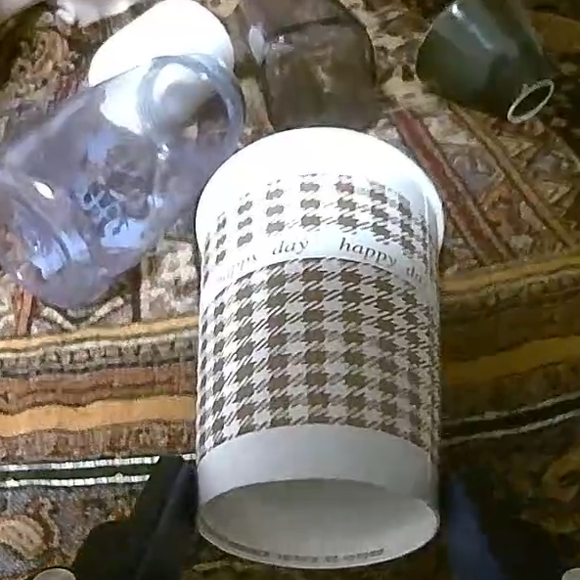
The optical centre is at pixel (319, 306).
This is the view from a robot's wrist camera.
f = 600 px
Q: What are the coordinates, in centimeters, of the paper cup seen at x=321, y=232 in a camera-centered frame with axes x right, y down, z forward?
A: (0.1, -1.9, 13.3)
